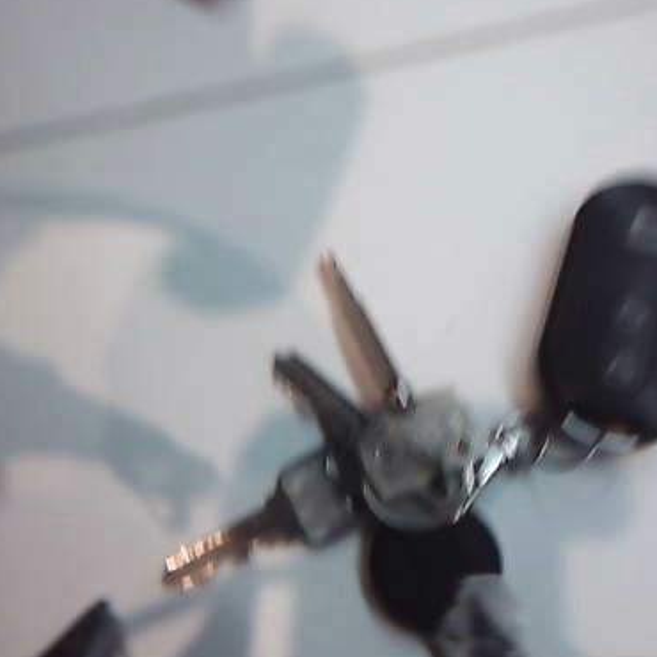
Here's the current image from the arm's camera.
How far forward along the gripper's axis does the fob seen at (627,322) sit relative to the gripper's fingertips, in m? 0.088 metres.
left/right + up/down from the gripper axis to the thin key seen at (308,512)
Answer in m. Left by 0.006 metres / down by 0.051 metres.
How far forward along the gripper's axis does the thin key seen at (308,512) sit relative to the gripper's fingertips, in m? 0.064 metres.
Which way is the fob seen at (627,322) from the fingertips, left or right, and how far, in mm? Right by 64 millimetres.
